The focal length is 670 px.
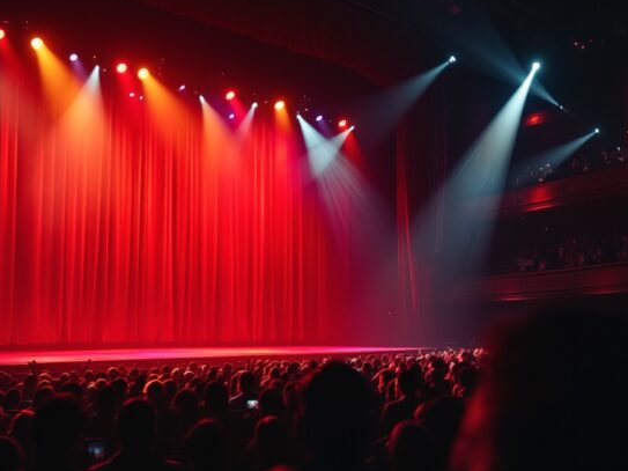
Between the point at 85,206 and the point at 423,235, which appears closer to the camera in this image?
the point at 85,206

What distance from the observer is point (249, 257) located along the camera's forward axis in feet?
66.9

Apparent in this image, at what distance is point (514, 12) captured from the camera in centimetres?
1693

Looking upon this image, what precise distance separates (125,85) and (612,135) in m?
15.5

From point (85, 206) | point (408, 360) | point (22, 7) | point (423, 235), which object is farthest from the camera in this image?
point (423, 235)

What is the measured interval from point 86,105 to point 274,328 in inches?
329

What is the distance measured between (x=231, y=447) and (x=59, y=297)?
13.2 meters

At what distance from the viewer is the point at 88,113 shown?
17787 mm

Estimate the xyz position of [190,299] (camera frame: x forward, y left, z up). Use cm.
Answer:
(1900, 352, -181)

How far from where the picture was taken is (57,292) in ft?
54.1

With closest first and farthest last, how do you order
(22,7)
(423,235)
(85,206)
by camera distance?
(22,7) < (85,206) < (423,235)

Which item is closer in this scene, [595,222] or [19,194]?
[19,194]

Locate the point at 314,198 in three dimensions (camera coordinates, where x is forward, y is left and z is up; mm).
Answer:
(22013, 2, 1202)

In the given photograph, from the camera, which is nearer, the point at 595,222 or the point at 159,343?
the point at 159,343

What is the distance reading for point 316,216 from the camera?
2204cm

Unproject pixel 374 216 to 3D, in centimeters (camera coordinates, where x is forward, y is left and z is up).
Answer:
(2278, -203, 62)

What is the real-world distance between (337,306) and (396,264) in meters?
2.63

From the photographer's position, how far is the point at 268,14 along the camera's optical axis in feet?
45.5

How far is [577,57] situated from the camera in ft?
67.0

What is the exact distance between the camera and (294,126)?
21.7 metres

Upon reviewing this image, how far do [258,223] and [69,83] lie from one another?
22.0 feet

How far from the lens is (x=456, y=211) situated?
22.6 metres

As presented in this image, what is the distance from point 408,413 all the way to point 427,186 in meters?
15.9
